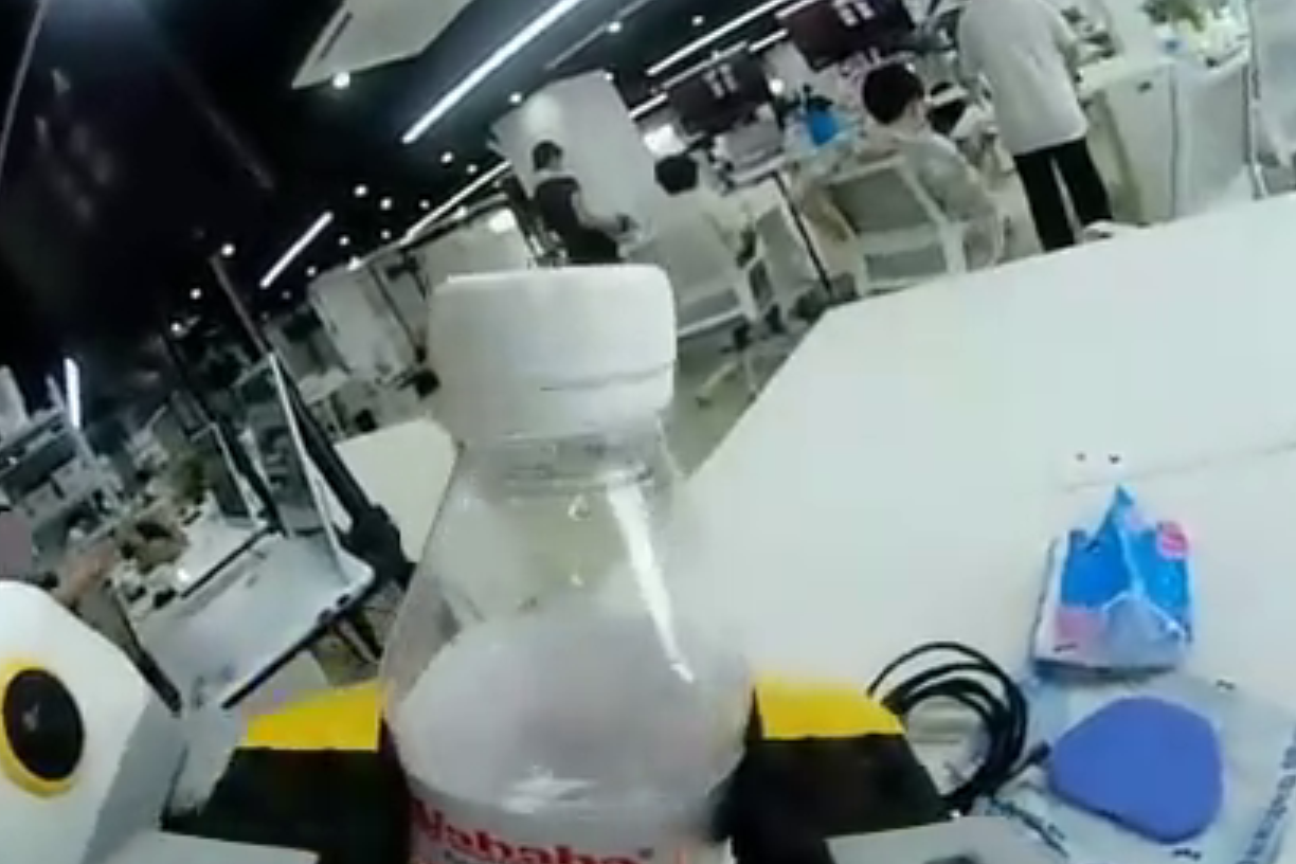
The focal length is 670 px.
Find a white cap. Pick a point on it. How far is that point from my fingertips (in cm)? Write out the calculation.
Where the fingertips would meet: pixel (621, 669), depth ≈ 12.8 cm
White cap: pixel (563, 347), depth ≈ 7.8 cm
Forward = object depth − fingertip depth = 7.8 − 12.8 = -5.0 cm
Right of the fingertips ≈ -1.1 cm
Down from the fingertips ≈ -6.1 cm
Total distance = √(forward² + right² + down²) = √((-5.0)² + (-1.1)² + (-6.1)²) = 8.0 cm
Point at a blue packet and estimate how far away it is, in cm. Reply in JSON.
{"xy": [1113, 598], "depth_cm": 26.6}
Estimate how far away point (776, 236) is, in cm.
373.8
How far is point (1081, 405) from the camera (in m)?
0.505
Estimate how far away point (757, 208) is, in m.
3.728
